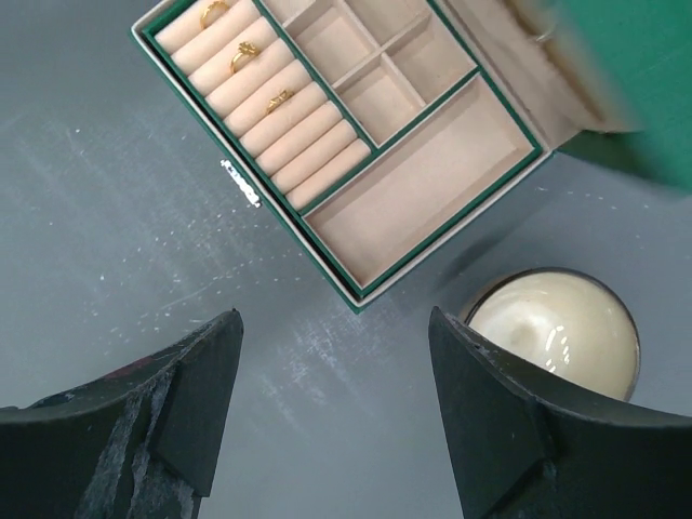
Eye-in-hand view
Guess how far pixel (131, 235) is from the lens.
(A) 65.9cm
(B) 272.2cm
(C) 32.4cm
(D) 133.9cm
(C) 32.4cm

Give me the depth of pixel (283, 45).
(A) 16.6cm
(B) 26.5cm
(B) 26.5cm

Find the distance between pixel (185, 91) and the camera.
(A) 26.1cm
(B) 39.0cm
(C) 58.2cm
(A) 26.1cm

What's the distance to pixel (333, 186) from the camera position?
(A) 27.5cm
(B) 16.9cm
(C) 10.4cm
(A) 27.5cm

